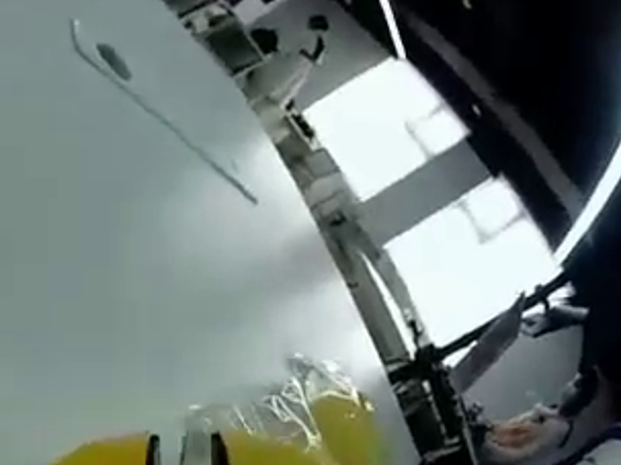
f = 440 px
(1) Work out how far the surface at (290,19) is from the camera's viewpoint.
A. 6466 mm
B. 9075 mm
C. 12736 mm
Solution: A
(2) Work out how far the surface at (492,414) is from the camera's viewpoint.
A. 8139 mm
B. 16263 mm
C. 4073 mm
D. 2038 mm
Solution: C
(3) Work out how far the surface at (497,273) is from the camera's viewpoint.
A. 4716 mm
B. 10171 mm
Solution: A
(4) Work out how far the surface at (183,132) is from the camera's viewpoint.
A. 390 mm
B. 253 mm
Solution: A
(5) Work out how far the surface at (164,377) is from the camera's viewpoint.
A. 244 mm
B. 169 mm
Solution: B
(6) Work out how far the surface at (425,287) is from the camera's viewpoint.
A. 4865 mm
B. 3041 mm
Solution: A
